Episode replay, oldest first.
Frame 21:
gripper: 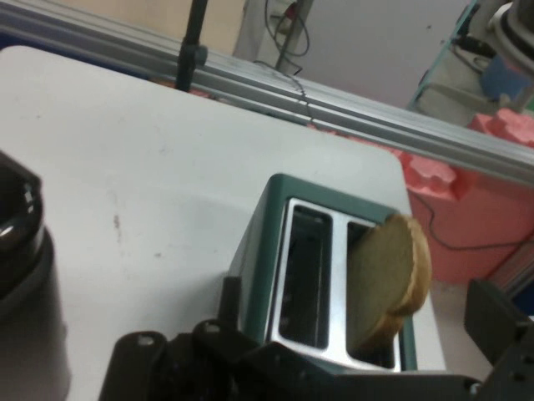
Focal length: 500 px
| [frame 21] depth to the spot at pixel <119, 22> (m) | 0.854 |
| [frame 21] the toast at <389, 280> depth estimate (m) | 0.362 |
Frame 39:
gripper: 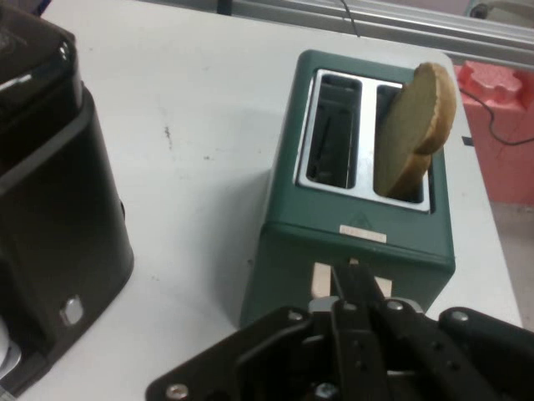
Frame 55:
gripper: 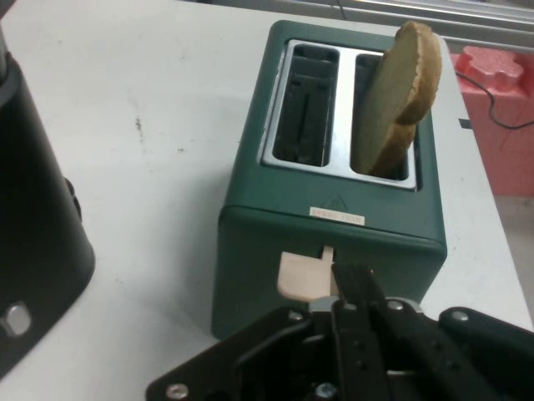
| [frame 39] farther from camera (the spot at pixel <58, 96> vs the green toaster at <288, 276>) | green toaster at <288, 276> |
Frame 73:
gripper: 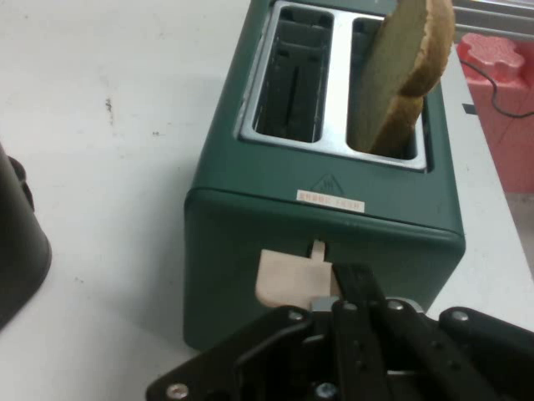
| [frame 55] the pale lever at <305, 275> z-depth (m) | 0.262 |
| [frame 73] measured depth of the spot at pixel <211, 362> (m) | 0.114 |
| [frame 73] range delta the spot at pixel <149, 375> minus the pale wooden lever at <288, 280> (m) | 0.116 |
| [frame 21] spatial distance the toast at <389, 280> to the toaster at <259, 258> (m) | 0.095 |
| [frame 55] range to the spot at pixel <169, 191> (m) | 0.484 |
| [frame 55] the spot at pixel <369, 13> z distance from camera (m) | 0.905 |
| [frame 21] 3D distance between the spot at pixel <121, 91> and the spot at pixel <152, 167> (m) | 0.150 |
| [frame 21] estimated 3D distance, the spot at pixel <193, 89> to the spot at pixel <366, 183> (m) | 0.378 |
